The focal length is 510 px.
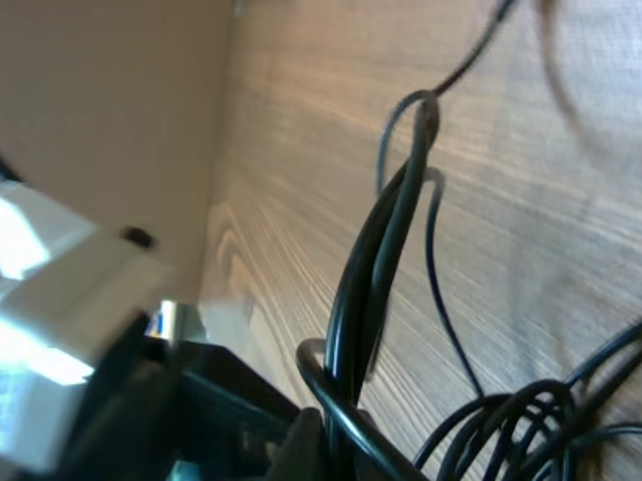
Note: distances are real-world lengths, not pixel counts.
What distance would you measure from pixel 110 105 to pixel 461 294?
2.286 ft

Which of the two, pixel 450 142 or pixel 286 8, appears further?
pixel 286 8

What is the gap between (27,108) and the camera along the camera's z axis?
75.3 centimetres

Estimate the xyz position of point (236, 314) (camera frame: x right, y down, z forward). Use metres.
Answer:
(-0.112, 0.099, 0.682)

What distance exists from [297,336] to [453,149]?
258 mm

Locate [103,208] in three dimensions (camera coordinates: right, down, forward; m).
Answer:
(-0.349, -0.052, 0.829)

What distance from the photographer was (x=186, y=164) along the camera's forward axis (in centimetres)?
85.2

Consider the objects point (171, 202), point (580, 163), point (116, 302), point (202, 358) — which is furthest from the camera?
point (171, 202)

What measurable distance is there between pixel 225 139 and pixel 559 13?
633 mm

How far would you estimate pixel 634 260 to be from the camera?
17.4 centimetres

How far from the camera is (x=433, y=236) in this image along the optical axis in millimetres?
284

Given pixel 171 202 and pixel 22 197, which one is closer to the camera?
pixel 22 197

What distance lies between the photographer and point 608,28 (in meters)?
0.188

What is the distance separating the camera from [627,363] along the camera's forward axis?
0.567ft

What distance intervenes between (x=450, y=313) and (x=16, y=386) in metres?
0.210

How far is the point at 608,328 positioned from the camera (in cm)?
18.2

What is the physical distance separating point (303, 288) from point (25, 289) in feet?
1.204

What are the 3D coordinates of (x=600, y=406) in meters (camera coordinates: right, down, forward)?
(0.104, 0.062, 0.182)

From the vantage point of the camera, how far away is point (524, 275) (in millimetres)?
221

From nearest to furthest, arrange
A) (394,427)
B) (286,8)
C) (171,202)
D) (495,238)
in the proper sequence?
1. (495,238)
2. (394,427)
3. (286,8)
4. (171,202)

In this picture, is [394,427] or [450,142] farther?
[394,427]

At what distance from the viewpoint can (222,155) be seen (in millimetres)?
810

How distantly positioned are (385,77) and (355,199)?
88 mm
